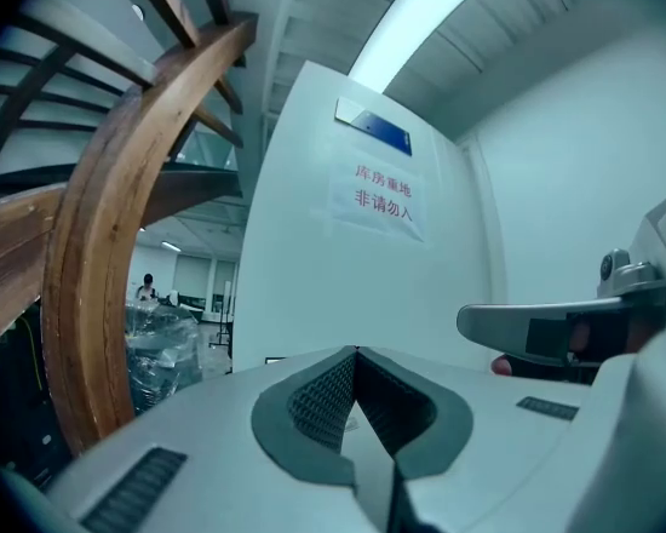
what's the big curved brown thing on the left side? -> it's a curved wooden beam that looks like part of a staircase or similar structure.
Tell me which of the point at <487, 349> and the paper notice seen at <384, 199> is more distant from the lens. -> the point at <487, 349>
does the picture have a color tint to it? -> yeah, the whole image has a cool teal tint.
What distance is the point at <386, 182> from the camera at in metres? -> ~0.447 metres
Is the camera more than 0.8 metres away from the white door seen at <310, 288>? True or false? -> false
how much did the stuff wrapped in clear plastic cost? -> there's no way to tell the price from the photo.
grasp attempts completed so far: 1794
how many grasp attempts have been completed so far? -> 1794 grasp attempts
What's the depth to the point at <323, 307> in metres? -> ~0.348 metres
